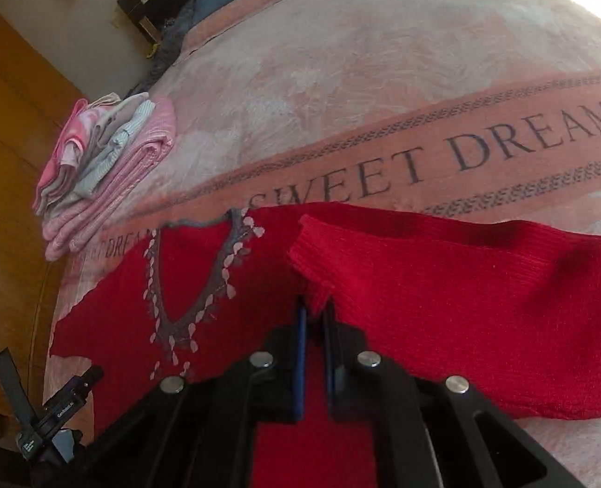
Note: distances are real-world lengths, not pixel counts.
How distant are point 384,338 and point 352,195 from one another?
0.446 ft

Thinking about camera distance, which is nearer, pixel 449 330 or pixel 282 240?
pixel 449 330

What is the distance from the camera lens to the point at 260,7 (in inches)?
30.99

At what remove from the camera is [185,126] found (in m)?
0.520

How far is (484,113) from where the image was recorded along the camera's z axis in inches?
8.06

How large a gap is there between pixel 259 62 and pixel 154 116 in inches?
9.95

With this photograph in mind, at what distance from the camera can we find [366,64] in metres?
0.322

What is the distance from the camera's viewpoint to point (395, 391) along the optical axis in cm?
6.2

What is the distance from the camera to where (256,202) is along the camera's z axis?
0.989 ft

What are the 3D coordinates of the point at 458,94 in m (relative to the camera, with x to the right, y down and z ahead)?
(0.159, -0.152, 0.228)

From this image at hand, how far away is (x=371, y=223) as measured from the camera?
211 mm

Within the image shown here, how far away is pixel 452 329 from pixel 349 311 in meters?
0.057

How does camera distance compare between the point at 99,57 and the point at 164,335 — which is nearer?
the point at 164,335

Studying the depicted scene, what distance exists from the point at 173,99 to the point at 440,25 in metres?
0.695

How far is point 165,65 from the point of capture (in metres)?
1.011

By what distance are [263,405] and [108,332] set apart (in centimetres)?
41.7

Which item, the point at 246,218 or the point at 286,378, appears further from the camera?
the point at 246,218

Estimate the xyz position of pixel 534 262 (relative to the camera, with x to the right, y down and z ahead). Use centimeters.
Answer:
(12.8, 1.1, 11.7)

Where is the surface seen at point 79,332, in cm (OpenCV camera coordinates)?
(-43.9, 17.8, 41.7)

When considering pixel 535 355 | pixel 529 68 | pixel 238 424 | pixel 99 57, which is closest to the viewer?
pixel 238 424

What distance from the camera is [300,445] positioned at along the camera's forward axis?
148 mm

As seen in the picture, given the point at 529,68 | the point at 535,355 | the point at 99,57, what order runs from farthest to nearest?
the point at 99,57
the point at 529,68
the point at 535,355

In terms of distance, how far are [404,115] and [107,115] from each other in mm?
553
